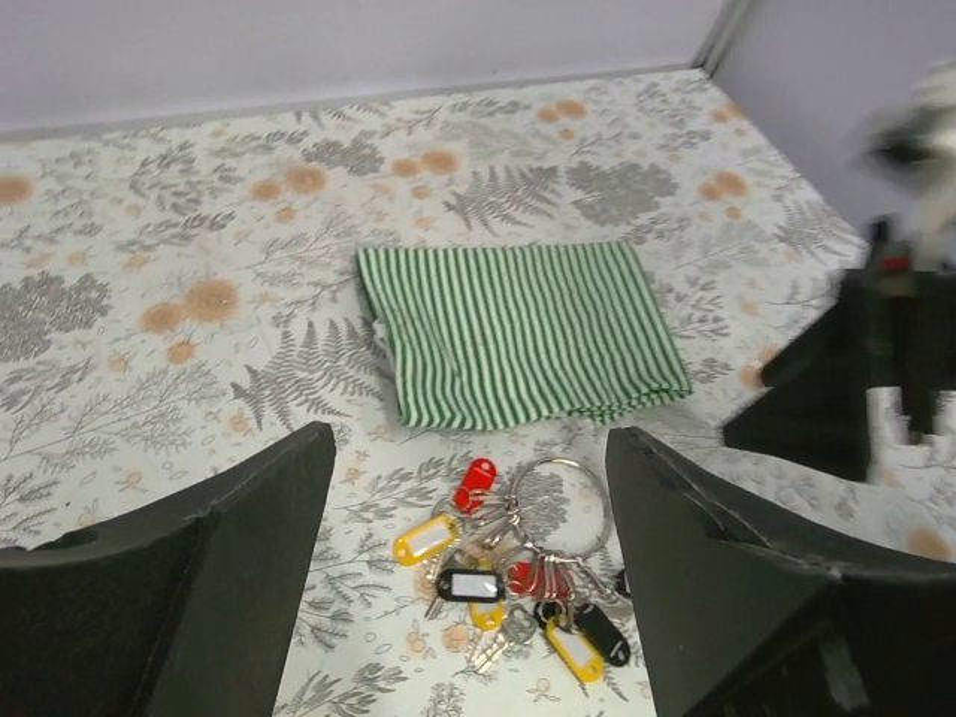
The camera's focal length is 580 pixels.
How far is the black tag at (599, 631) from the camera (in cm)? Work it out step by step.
Real size: about 4.8 cm
Edge pixels: (579, 607), (626, 662)
Size in pixels = sqrt((626 - 579)^2 + (662 - 607)^2) = 72 px
Depth = focal length * real size / size in pixels = 580 * 4.8 / 72 = 38.7 cm
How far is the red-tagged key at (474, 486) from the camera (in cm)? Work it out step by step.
Real size: about 4.6 cm
Edge pixels: (462, 511), (488, 460)
Size in pixels = sqrt((488 - 462)^2 + (511 - 460)^2) = 57 px
Depth = focal length * real size / size in pixels = 580 * 4.6 / 57 = 46.8 cm
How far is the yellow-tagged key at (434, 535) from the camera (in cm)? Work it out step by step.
Real size: about 5.1 cm
Edge pixels: (397, 557), (460, 522)
Size in pixels = sqrt((460 - 397)^2 + (557 - 522)^2) = 72 px
Depth = focal length * real size / size in pixels = 580 * 5.1 / 72 = 41.1 cm
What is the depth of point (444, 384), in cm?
46.8
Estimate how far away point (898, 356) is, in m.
0.265
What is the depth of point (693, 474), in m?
0.106
